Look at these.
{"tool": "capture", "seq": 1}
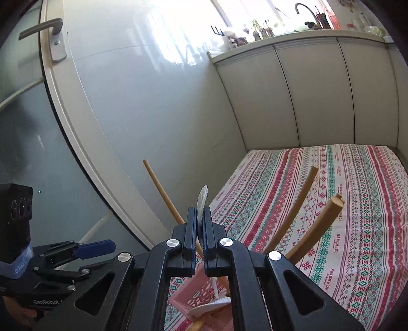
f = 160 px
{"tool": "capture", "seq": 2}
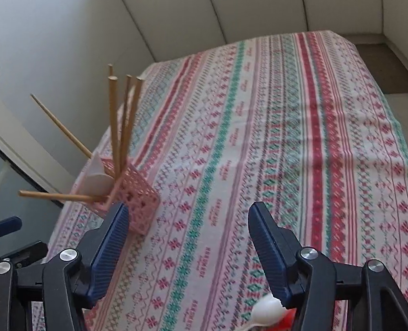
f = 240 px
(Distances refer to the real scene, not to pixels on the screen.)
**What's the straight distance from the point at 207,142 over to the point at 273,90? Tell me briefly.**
About 16.9 centimetres apart.

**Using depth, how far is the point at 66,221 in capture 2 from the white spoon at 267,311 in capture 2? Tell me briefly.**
About 38.8 centimetres.

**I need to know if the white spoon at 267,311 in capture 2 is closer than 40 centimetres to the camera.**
yes

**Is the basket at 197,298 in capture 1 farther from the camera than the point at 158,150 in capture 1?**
no

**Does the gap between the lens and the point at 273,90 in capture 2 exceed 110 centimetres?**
no

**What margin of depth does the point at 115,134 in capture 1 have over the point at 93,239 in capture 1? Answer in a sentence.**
It's 15.5 centimetres farther away.

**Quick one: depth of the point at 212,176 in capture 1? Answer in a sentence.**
The camera is 81.1 centimetres from the point at 212,176 in capture 1.

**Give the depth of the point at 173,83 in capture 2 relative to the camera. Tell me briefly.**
Estimated at 57.6 centimetres.

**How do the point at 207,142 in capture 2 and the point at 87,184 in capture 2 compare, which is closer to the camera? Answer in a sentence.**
The point at 87,184 in capture 2 sits closer.

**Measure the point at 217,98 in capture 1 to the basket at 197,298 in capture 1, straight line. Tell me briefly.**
About 92.8 centimetres.

